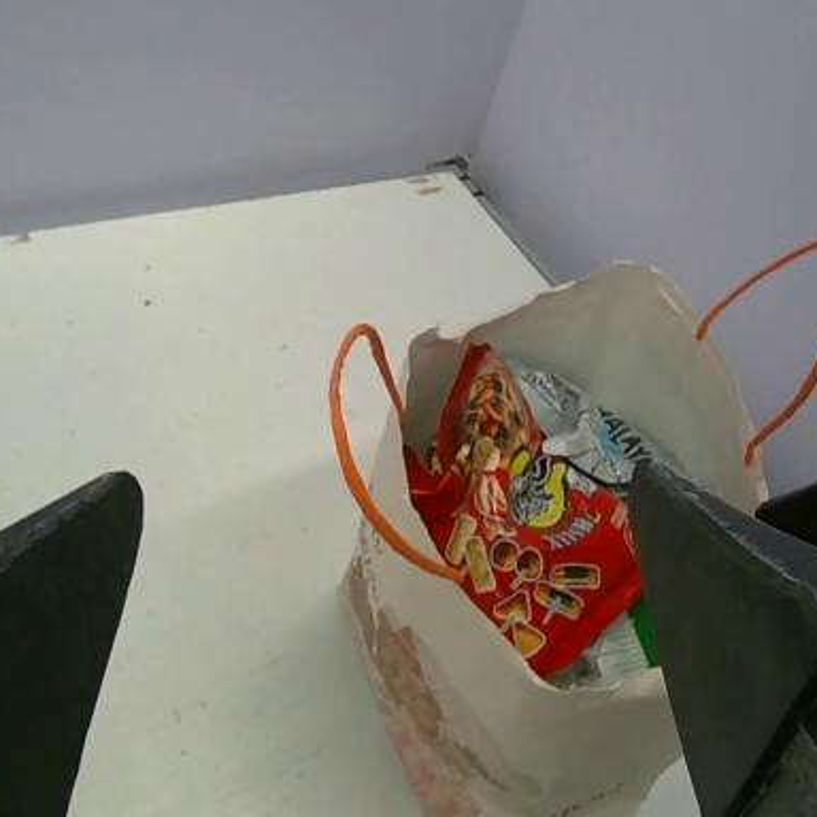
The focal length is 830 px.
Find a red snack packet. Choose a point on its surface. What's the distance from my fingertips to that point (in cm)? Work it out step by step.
Where the fingertips would meet: at (387, 484), depth ≈ 14.8 cm
Red snack packet: at (535, 532), depth ≈ 33.4 cm
Ahead = object depth - fingertip depth = 33.4 - 14.8 = 18.6 cm
Right of the fingertips ≈ 4.9 cm
Down from the fingertips ≈ 5.0 cm
Distance = √(ahead² + right² + down²) = √(18.6² + 4.9² + 5.0²) = 19.9 cm
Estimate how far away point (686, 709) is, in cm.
12.1
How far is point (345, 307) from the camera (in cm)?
73.0
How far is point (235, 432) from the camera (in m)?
0.611
